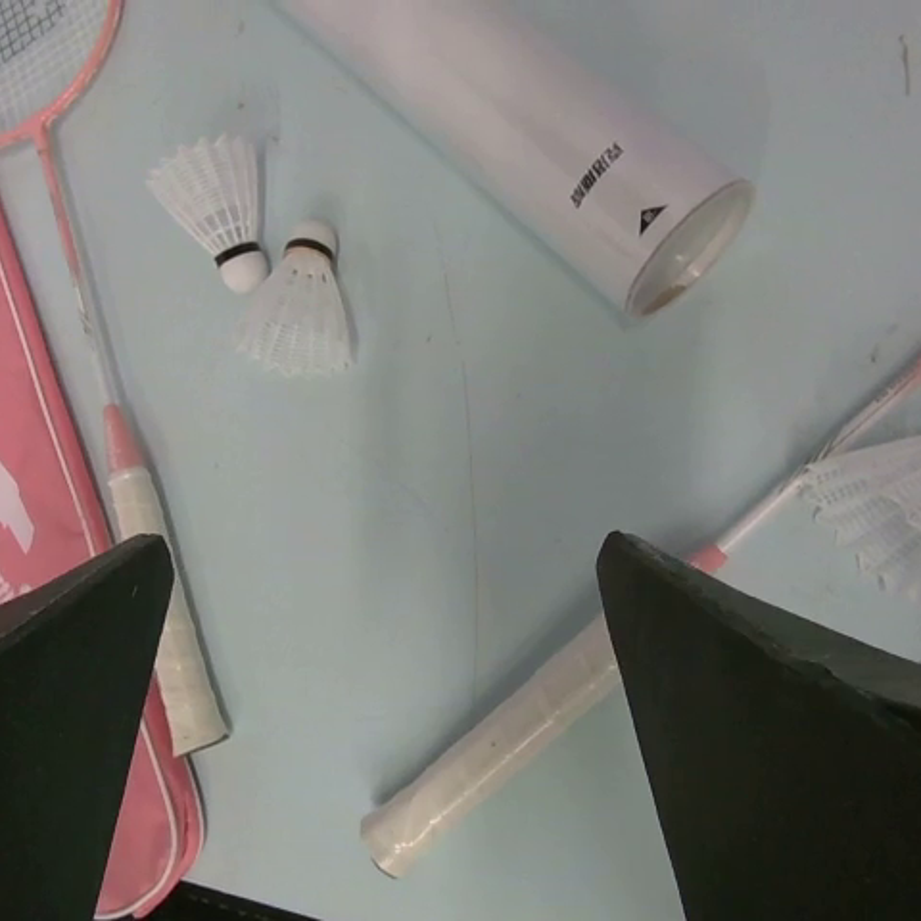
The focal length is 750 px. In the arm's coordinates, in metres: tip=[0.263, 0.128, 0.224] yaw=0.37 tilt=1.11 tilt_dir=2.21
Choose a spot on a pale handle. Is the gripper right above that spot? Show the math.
Pale handle: pixel (194, 718)
Going straight down, the gripper lands at: (610, 565)
Gap right in the image: about -0.216 m
Gap up in the image: about -0.079 m
Image right, in the arm's axes = (cos(yaw), sin(yaw)) = (cos(0.37), sin(0.37)) = (0.932, 0.362)
Image up, in the arm's axes = (-sin(yaw), cos(yaw)) = (-0.362, 0.932)
Move = gap right * image right + gap up * image up = -0.216 * (0.932, 0.362) + (-0.079) * (-0.362, 0.932) = (-0.173, -0.152) m
Goal = tip + move = (0.263, 0.128) + (-0.173, -0.152) = (0.090, -0.024) m
Length of the move = sqrt((-0.173)^2 + (-0.152)^2) = 0.230 m
Lined up (within 0.02 m)? 0.230 >= 0.02, so no
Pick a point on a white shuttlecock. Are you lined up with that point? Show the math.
White shuttlecock: pixel (296, 327)
Going straight down, the gripper lands at: (610, 565)
Gap right in the image: about -0.161 m
Gap up in the image: about 0.132 m
Image right, in the arm's axes = (cos(yaw), sin(yaw)) = (cos(0.37), sin(0.37)) = (0.932, 0.362)
Image up, in the arm's axes = (-sin(yaw), cos(yaw)) = (-0.362, 0.932)
Move = gap right * image right + gap up * image up = -0.161 * (0.932, 0.362) + 0.132 * (-0.362, 0.932) = (-0.198, 0.065) m
Goal = tip + move = (0.263, 0.128) + (-0.198, 0.065) = (0.065, 0.193) m
Length of the move = sqrt((-0.198)^2 + 0.065^2) = 0.208 m
Lined up (within 0.02 m)? 0.208 >= 0.02, so no
